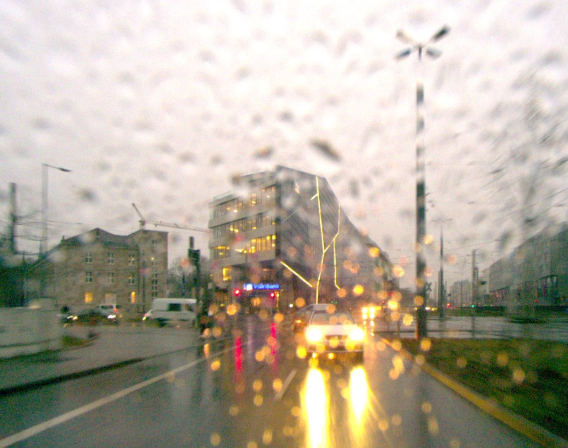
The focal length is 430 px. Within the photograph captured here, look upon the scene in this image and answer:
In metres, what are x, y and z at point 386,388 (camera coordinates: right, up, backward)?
(2.06, -3.27, -8.04)

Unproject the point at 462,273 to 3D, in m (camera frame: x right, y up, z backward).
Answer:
(22.47, -6.04, -51.93)

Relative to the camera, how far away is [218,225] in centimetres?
7837

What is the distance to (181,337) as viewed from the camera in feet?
74.1

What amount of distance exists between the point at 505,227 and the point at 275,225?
56.9 metres

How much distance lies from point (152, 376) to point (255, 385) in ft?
10.5

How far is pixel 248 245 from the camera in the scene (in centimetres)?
7030

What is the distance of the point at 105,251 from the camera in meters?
79.7

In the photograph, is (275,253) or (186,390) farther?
(275,253)

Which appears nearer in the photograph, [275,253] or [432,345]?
[432,345]

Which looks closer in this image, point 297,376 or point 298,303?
point 297,376

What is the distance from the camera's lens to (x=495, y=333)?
23806 millimetres

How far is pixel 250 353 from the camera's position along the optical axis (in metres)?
15.0

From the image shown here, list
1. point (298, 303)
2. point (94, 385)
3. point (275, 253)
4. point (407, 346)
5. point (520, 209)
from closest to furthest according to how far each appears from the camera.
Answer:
1. point (520, 209)
2. point (94, 385)
3. point (407, 346)
4. point (275, 253)
5. point (298, 303)

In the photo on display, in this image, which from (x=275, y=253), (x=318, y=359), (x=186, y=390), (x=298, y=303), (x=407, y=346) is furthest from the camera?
(x=298, y=303)

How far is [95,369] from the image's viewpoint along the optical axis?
11.2 m

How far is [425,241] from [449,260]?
128ft

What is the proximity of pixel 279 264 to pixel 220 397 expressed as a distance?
65.3 meters

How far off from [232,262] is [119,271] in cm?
2258

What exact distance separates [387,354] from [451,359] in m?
3.04

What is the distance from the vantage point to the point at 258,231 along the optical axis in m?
68.1

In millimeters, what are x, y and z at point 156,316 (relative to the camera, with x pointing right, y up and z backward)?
(-11102, -8181, -37548)

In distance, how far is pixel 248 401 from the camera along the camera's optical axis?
7195 mm
